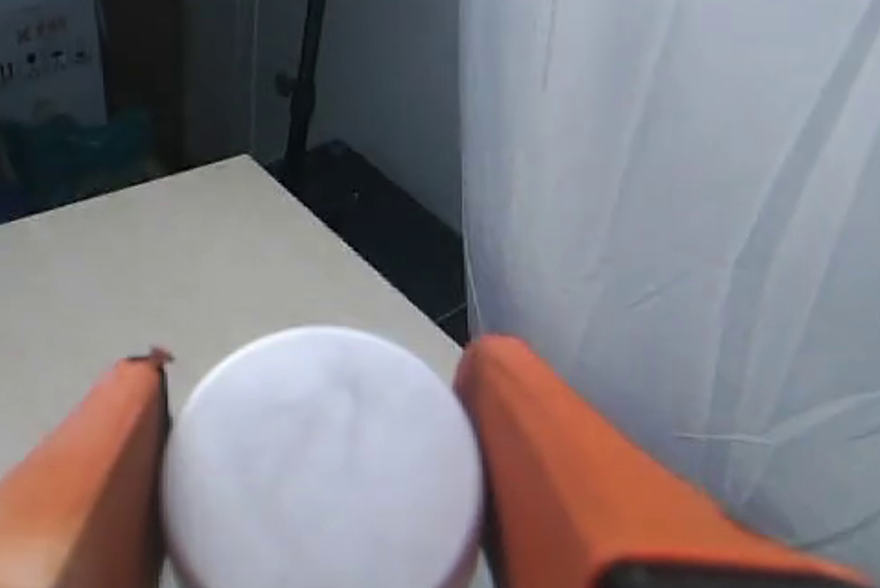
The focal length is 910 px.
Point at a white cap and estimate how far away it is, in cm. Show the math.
Location: (323, 487)
Edge pixels: (162, 489), (481, 489)
Span in pixels = 481 - 162 = 319 px
Physical span ≈ 3.5 cm
Depth = focal length · physical span / span in pixels = 910 · 3.5 / 319 = 10.0 cm
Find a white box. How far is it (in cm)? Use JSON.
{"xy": [32, 24], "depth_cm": 155.4}
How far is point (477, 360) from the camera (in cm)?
11.4
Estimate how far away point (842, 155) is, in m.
0.545
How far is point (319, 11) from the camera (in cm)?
96.1
